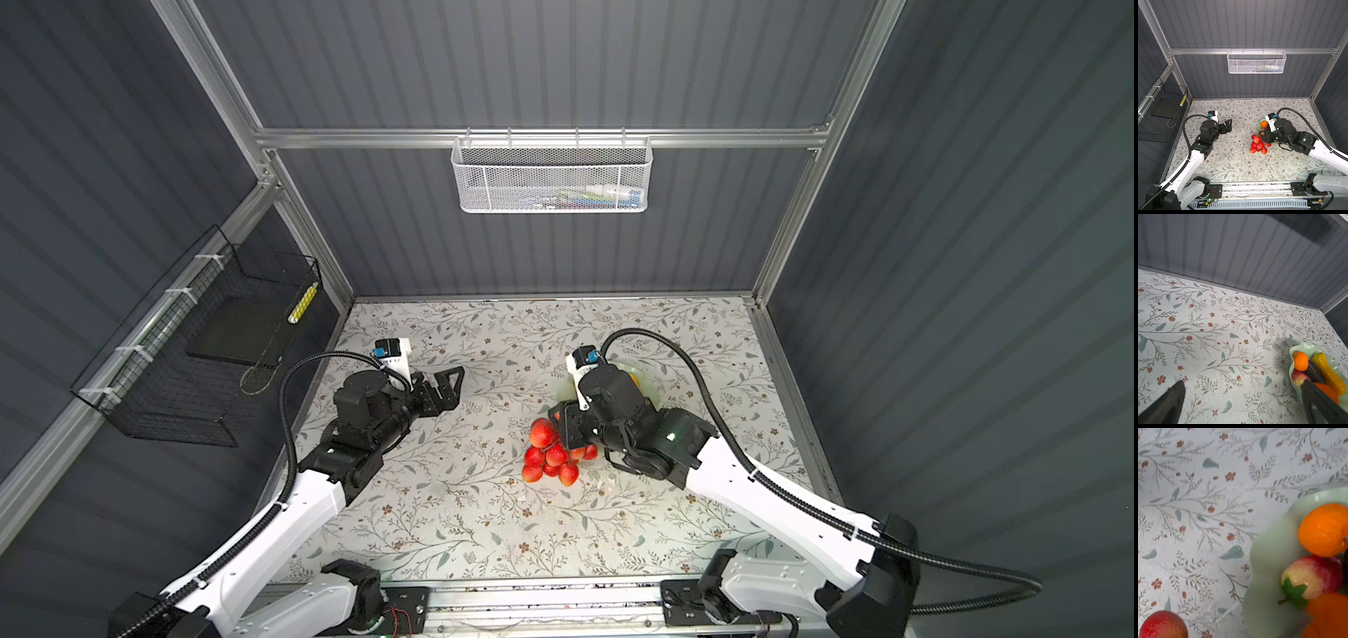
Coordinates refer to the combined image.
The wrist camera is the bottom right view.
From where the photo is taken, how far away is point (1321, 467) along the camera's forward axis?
15.91 inches

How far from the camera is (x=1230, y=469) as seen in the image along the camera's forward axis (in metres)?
0.420

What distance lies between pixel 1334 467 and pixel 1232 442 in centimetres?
15.6

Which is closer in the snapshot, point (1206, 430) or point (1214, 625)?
point (1214, 625)

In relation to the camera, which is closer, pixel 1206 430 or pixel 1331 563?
pixel 1331 563

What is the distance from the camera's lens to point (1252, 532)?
370mm

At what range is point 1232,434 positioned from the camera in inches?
17.71

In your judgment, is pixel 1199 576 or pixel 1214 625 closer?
pixel 1214 625

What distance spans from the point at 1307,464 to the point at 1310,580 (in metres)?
0.184

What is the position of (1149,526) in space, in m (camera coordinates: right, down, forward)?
(-0.156, -0.012, 0.389)

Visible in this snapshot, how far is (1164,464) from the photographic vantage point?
1.454 ft

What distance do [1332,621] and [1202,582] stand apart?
0.530ft

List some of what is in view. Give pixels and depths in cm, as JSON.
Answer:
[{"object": "red-pink strawberry", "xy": [1311, 577], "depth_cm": 28.7}]

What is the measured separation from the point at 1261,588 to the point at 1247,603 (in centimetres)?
2.2

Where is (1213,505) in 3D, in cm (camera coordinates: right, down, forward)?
(-4.8, -4.0, 39.4)

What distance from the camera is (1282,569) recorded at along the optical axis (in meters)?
0.316

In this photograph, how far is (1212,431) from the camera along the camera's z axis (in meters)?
0.459

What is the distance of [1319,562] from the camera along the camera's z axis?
29.9cm
